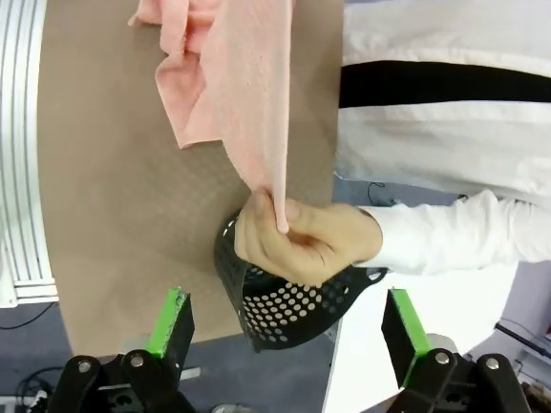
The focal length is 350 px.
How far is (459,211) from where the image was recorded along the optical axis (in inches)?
16.83

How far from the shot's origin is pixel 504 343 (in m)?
4.114

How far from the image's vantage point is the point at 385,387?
1.149 m

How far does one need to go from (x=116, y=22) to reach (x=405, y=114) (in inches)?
21.28

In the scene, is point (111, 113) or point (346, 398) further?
point (346, 398)

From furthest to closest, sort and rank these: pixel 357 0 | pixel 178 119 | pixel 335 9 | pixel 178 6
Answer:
pixel 357 0 > pixel 335 9 > pixel 178 119 > pixel 178 6

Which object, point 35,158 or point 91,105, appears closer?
point 91,105

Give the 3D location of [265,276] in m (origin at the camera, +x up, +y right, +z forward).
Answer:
(-0.150, -0.021, 0.736)

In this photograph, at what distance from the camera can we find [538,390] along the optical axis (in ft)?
13.060

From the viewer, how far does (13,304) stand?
2.004 ft

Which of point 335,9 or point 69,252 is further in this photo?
point 335,9

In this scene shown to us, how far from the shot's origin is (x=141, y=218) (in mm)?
598

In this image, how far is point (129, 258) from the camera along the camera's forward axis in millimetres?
603

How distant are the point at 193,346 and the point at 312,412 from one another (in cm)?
124.4

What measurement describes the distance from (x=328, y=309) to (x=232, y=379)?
1566 millimetres

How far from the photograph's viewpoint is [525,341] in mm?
1328

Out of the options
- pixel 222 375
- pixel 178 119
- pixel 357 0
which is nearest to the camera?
pixel 178 119

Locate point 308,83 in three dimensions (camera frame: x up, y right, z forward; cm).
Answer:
(25.4, 6.9, 68.1)

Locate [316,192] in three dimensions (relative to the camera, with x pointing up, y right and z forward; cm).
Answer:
(3.2, 9.0, 75.7)

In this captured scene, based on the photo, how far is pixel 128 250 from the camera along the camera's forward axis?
1.964 feet

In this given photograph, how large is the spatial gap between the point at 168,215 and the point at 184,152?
0.393 feet

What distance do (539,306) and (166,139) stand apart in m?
6.682

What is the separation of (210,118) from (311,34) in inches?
11.17
